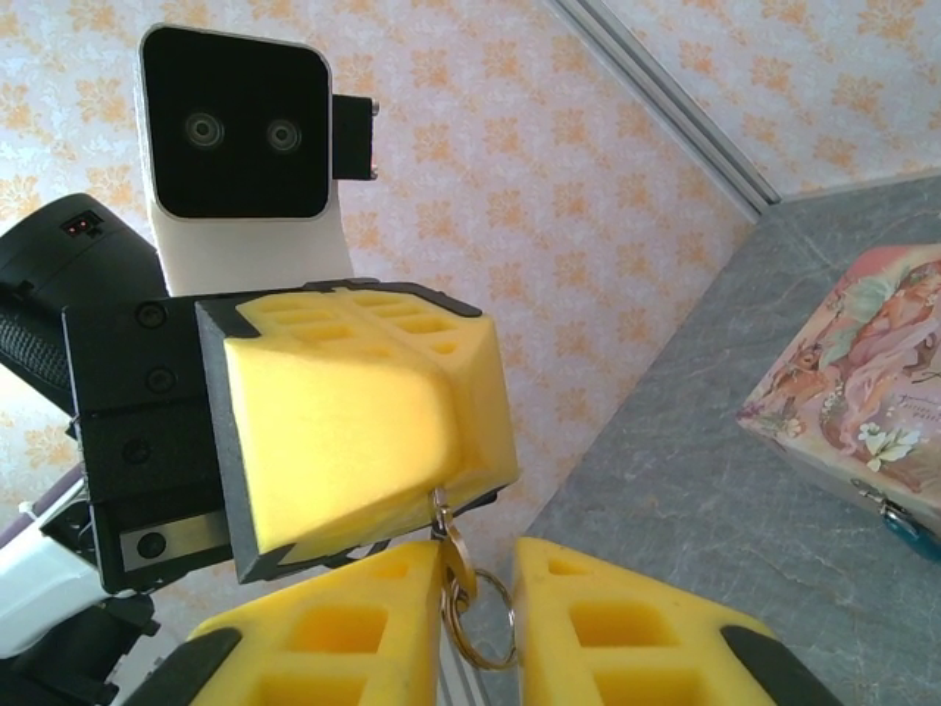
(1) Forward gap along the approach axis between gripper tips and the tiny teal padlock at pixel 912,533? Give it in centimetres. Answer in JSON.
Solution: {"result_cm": 18.5}
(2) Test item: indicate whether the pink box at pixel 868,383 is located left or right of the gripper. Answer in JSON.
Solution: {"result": "right"}
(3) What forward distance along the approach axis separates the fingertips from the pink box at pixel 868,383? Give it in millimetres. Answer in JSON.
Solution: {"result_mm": 257}
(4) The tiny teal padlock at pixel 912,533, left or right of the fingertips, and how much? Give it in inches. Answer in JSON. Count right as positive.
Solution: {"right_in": 10.1}
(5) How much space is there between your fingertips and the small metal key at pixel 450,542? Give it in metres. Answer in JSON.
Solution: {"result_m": 0.006}
